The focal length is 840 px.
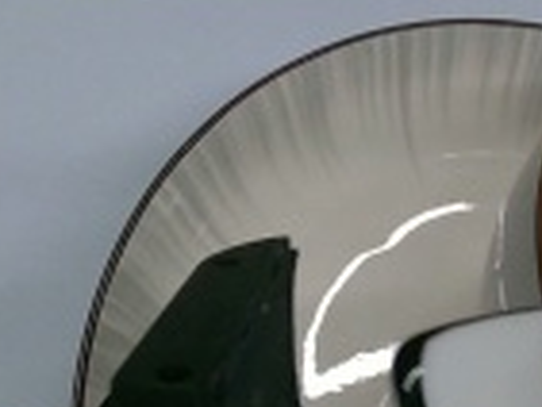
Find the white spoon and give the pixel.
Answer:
(536,393)

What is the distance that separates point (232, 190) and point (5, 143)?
0.185 feet

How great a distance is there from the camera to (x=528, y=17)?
0.233m

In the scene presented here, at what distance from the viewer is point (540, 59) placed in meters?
0.191

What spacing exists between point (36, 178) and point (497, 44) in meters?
0.105

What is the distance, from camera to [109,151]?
7.80 inches

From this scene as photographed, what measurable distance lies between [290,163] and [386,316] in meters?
0.038

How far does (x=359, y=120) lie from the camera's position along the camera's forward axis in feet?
0.609

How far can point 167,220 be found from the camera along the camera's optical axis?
157mm

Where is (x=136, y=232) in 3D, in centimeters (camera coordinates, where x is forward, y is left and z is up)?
(15.2, 2.2, -0.5)

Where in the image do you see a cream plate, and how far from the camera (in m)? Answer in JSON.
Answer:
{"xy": [305, 190], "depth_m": 0.181}

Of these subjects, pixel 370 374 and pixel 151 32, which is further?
pixel 151 32

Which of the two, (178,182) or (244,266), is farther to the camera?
(178,182)

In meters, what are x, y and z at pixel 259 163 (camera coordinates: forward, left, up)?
(0.173, 0.002, 0.008)

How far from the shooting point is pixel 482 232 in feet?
0.619

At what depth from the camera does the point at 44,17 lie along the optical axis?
0.215 m

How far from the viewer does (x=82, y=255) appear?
7.26 inches
